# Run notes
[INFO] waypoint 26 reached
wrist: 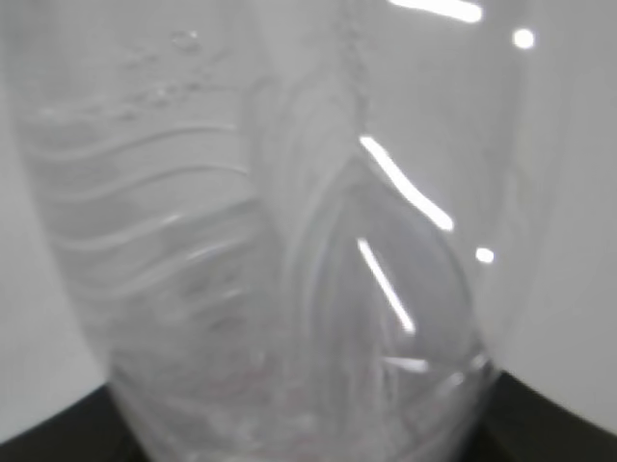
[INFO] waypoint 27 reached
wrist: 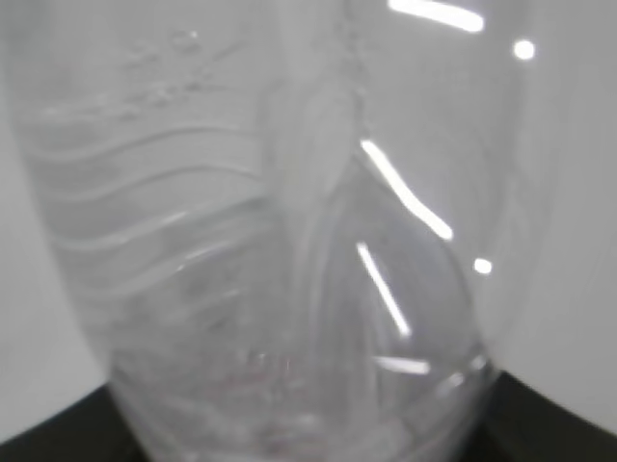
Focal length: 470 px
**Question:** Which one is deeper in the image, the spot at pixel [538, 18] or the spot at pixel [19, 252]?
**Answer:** spot at pixel [538, 18]

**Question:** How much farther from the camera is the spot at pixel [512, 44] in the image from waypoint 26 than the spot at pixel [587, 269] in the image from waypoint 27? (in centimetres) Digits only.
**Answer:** 6.5

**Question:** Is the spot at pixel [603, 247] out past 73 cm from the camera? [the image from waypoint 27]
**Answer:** no

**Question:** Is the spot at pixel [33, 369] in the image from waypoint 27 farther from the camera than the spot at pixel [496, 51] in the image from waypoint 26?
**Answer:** no

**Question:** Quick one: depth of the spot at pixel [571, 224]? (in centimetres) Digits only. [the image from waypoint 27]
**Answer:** 31.6

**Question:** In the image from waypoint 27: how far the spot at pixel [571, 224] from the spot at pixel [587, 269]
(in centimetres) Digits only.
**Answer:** 3.0

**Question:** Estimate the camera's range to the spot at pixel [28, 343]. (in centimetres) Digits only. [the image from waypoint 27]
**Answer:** 30.2

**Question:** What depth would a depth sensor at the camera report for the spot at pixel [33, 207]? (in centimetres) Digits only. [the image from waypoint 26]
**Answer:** 29.5

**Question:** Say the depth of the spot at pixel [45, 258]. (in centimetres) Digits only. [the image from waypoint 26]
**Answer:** 30.7

